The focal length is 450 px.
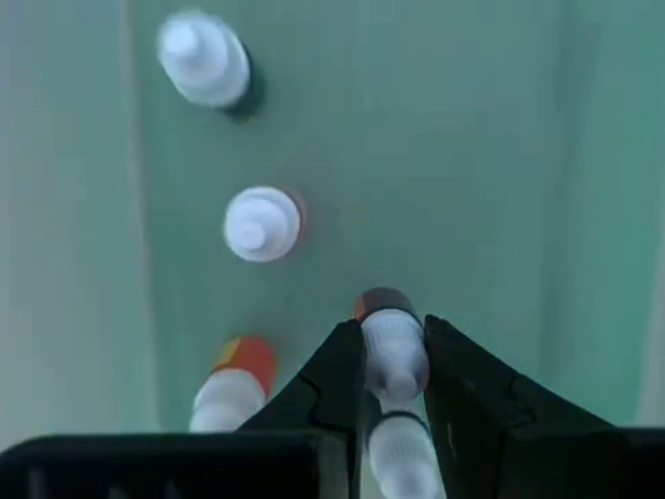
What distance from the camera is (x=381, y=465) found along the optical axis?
123 mm

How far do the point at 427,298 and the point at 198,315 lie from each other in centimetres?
7.9

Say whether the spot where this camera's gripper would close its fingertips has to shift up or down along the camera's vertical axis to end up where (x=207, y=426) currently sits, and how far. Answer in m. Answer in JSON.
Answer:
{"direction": "down", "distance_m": 0.025}

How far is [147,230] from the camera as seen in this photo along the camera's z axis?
15.3 centimetres

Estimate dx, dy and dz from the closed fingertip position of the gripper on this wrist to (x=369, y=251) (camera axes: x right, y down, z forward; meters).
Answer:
(-0.001, -0.019, 0.041)

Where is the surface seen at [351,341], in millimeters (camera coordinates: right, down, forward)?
(4, 19, 91)

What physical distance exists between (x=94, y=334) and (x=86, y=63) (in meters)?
0.090

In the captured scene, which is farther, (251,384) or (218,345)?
(218,345)

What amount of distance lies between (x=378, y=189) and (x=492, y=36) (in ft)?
0.199

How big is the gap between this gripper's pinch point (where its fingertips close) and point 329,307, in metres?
0.047

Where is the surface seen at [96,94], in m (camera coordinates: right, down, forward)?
(-0.076, -0.050, 0.146)

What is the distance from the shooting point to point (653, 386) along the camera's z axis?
157 millimetres

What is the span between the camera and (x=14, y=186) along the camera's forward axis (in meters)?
0.150

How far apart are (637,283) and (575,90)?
6.9 centimetres

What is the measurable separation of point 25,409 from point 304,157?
13.4 cm

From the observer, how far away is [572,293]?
151mm

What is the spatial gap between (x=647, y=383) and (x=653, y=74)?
0.108m

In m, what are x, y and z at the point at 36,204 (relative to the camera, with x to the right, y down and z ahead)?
(-0.098, -0.015, 0.151)

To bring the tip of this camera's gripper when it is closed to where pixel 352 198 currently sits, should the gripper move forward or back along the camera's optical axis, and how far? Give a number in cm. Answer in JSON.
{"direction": "forward", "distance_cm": 4.0}

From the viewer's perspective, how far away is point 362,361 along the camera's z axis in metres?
0.083

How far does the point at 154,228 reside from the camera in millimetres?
153

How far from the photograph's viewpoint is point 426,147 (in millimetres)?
145

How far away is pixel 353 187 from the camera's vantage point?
14.8 centimetres
